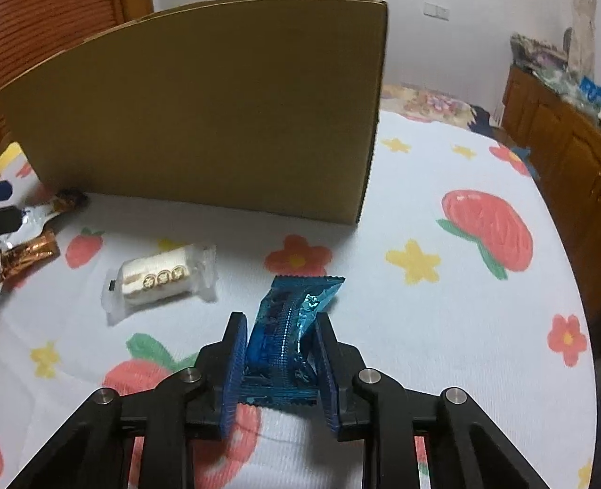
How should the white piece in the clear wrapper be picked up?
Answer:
Grip it gently around the middle so the contents don't get crushed.
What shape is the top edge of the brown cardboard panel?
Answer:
It curves in a gentle arc, sloping down toward the left.
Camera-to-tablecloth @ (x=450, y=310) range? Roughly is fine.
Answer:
13 centimeters
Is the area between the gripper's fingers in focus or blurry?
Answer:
Reasonably sharp and in focus.
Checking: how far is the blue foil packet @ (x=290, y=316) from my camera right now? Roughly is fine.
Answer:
11 centimeters
